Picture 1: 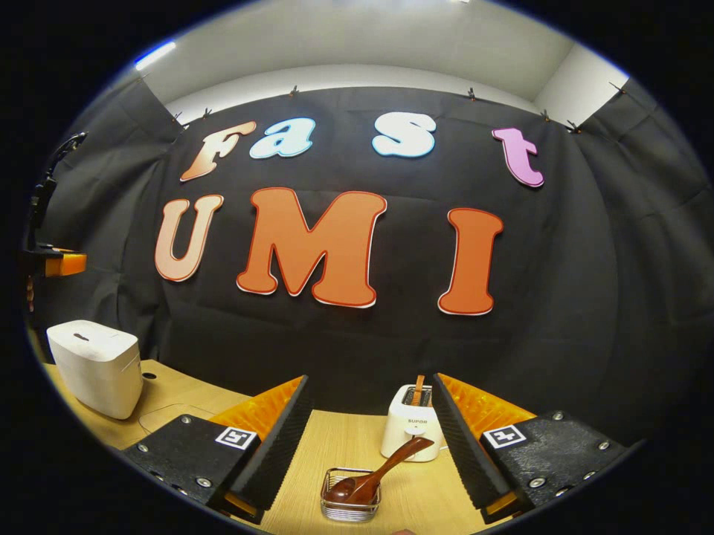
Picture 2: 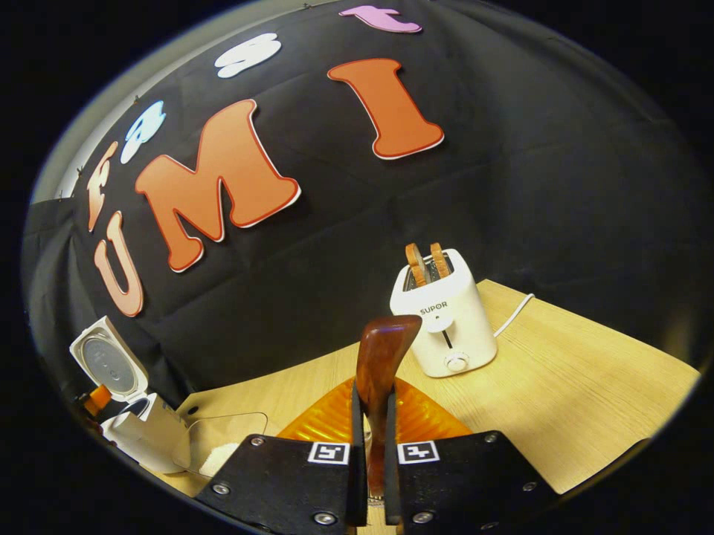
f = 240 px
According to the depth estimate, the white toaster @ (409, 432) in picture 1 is 32.3 cm from the camera.
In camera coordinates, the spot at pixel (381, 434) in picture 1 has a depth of 46.0 cm.
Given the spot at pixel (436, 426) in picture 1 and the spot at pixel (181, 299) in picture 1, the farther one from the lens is the spot at pixel (181, 299) in picture 1.
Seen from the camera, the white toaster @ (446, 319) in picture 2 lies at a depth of 27.2 cm.
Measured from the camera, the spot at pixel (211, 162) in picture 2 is 37.3 cm away.
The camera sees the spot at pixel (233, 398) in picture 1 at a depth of 54.9 cm.
